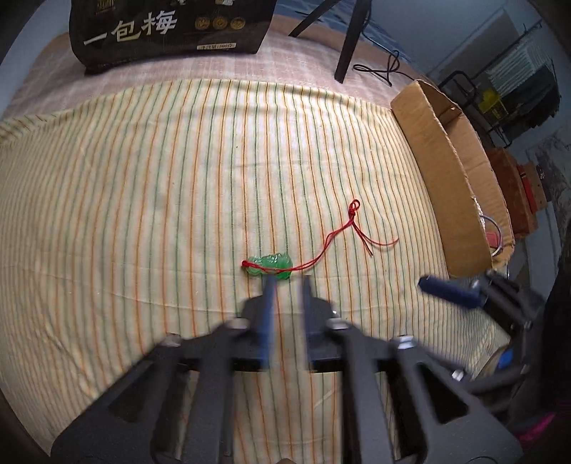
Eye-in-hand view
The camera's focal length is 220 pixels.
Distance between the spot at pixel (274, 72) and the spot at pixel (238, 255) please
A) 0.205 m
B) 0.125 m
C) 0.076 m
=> A
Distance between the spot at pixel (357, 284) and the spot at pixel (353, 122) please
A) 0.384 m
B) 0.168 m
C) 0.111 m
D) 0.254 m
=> B
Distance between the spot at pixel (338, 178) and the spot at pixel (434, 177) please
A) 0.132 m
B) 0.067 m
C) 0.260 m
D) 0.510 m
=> A
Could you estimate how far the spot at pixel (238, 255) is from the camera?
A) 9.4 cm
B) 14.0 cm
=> B
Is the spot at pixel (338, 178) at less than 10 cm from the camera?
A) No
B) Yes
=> A
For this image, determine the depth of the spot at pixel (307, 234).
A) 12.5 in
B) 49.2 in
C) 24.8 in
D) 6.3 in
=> D
